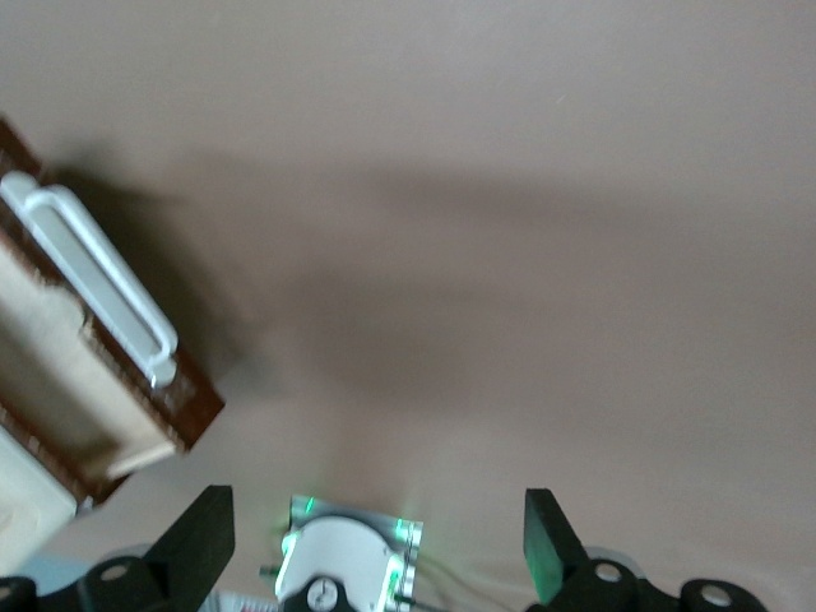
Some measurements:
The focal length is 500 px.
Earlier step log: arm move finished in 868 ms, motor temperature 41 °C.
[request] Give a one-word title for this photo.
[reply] Gripper
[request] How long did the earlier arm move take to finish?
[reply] 868 ms
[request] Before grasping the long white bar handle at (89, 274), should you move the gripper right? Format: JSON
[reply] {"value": false}
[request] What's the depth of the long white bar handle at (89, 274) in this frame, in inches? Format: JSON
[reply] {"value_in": 16.5}
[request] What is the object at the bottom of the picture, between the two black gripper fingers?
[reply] It is a white, rounded device with a dark front part and glowing green light around it.
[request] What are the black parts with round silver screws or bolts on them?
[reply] The gripper's fingers
